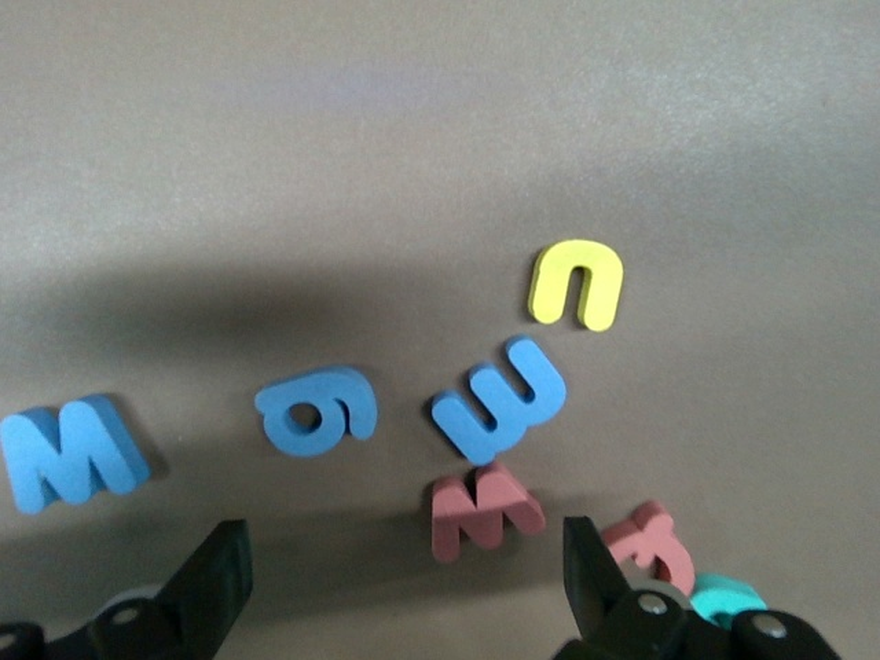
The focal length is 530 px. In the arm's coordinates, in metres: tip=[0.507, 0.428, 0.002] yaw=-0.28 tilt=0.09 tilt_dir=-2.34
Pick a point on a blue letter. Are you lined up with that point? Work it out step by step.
Blue letter: pixel (77, 454)
Going straight down, the gripper lands at: (409, 517)
Offset right in the image ≈ -0.098 m
Offset up in the image ≈ 0.026 m
Image right, in the arm's axes = (cos(yaw), sin(yaw)) = (cos(-0.28), sin(-0.28)) = (0.961, -0.276)
Image up, in the arm's axes = (-sin(yaw), cos(yaw)) = (0.276, 0.961)
Move = offset right × image right + offset up × image up = -0.098 × (0.961, -0.276) + 0.026 × (0.276, 0.961) = (-0.087, 0.052) m
New position = tip + move = (0.507, 0.428) + (-0.087, 0.052) = (0.420, 0.480) m
Distance to move = √((-0.087)² + 0.052²) = 0.101 m
Lined up (within 0.02 m)? 0.101 ≥ 0.02, so no
